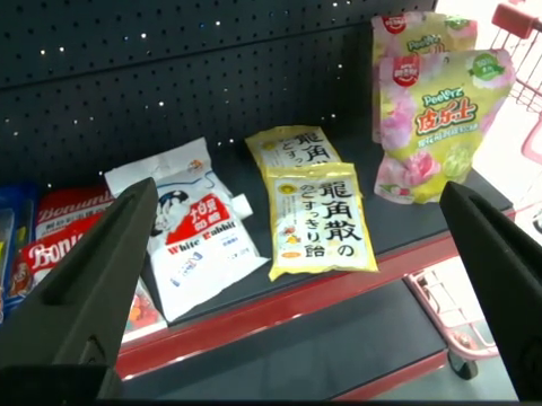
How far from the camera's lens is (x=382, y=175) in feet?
1.728

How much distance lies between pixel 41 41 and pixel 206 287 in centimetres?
34.6

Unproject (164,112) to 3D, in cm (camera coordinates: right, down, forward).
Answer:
(-15.7, -13.3, 54.5)

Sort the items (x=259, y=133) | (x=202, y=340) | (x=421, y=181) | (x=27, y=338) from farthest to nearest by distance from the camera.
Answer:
(x=259, y=133)
(x=421, y=181)
(x=202, y=340)
(x=27, y=338)

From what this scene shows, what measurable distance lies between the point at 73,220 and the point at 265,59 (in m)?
0.351

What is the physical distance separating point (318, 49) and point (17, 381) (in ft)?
1.910

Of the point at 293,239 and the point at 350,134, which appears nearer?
the point at 293,239

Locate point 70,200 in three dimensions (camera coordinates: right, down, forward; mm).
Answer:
(-290, -4, 533)

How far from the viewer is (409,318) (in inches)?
32.71

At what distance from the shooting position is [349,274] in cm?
45.7

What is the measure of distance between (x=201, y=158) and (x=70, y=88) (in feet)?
0.614

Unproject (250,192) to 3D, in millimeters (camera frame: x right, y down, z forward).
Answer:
(-31, -15, 547)

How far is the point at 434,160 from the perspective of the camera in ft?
1.625

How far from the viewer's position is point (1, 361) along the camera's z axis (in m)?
0.065

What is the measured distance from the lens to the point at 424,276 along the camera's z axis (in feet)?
2.909

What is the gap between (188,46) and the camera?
1.629 feet

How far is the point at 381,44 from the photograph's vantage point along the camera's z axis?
549 millimetres

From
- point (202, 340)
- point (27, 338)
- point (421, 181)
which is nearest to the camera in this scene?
point (27, 338)

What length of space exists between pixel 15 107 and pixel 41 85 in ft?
0.149

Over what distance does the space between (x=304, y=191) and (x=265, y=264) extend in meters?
0.126

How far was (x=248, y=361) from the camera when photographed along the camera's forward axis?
772mm

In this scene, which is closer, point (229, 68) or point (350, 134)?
point (229, 68)

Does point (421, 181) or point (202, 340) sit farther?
point (421, 181)
